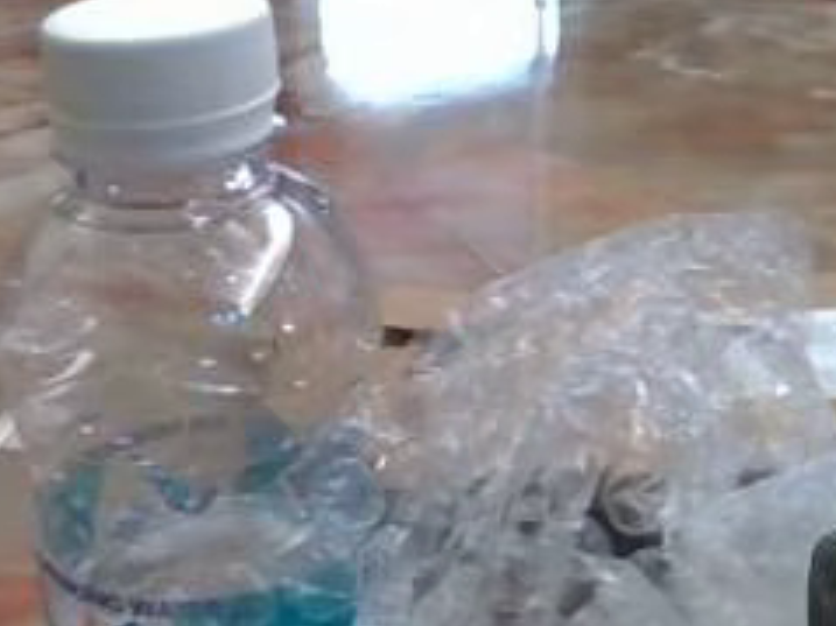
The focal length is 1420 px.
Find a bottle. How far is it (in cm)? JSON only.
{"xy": [187, 316], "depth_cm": 18.3}
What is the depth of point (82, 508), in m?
0.197
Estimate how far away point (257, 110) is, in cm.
17.7
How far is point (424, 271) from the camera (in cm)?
44.8
